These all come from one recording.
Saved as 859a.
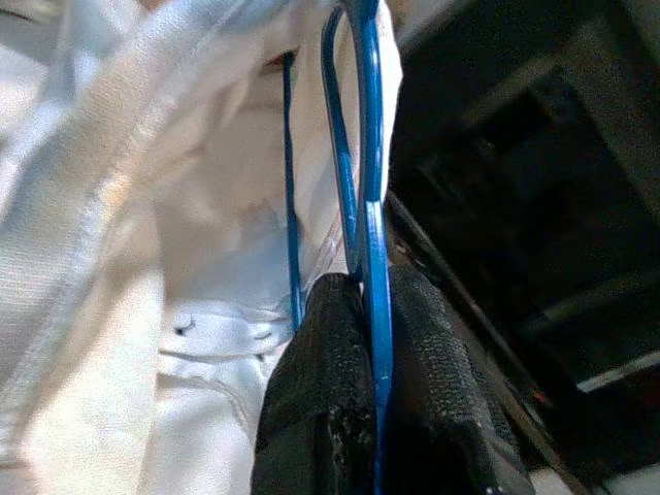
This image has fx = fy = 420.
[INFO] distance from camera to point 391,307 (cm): 7.2
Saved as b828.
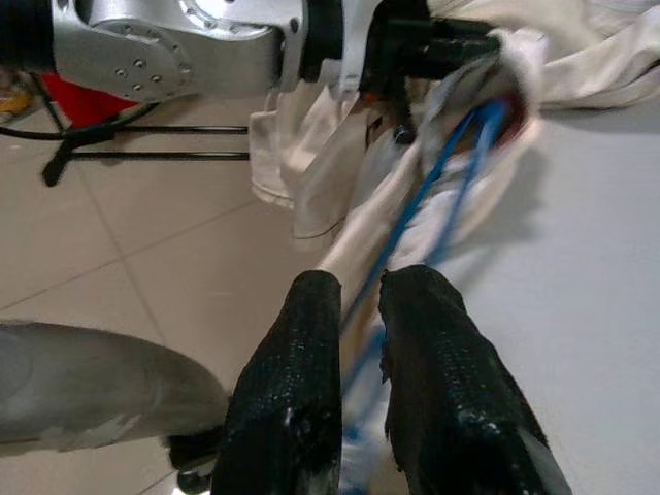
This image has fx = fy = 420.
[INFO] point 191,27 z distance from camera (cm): 19.6
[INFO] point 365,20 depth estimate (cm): 21.1
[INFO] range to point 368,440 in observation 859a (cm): 5.5
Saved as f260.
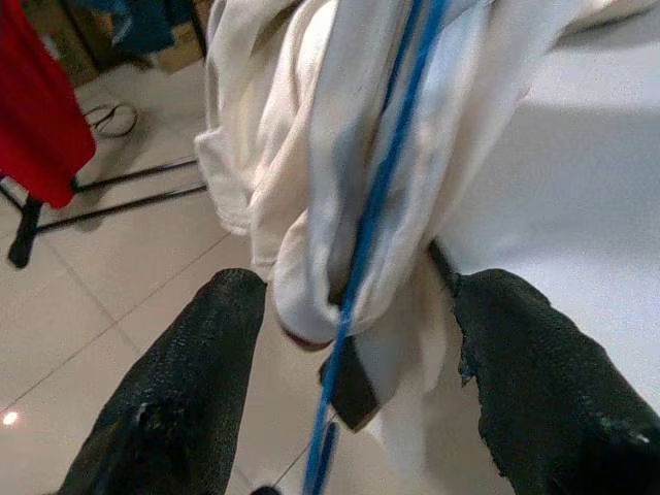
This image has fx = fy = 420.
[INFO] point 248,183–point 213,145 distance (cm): 3.5
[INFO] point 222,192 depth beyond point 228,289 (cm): 22.4
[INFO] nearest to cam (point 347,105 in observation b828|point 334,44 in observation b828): point 334,44 in observation b828
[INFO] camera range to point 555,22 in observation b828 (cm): 30.4
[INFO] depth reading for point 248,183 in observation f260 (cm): 29.4
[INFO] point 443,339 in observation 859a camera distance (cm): 6.6
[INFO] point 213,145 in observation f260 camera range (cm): 29.2
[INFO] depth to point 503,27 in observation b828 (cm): 29.7
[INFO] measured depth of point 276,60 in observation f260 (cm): 26.6
